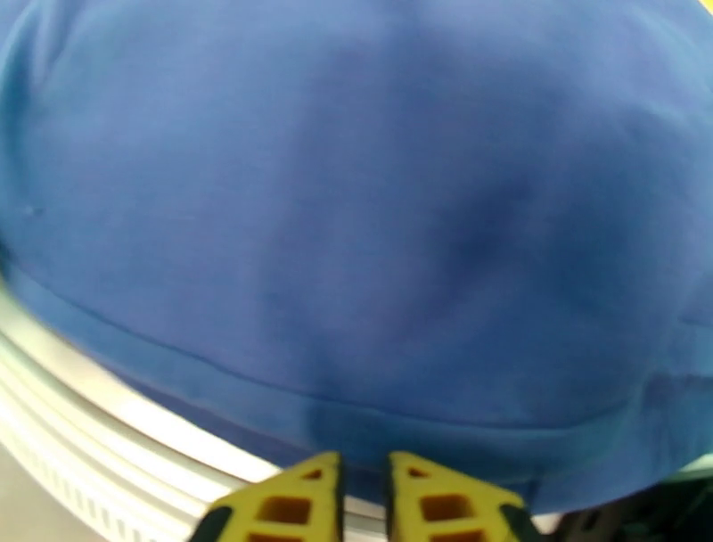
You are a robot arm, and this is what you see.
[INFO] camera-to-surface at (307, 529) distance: 5.6 centimeters.
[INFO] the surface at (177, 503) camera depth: 12.1 centimeters.
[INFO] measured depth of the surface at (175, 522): 12.1 centimeters.
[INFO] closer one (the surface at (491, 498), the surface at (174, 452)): The surface at (491, 498).
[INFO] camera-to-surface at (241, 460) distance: 12.0 centimeters.
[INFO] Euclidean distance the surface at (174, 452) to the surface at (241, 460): 3.2 centimeters.
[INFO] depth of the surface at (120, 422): 12.5 centimeters.
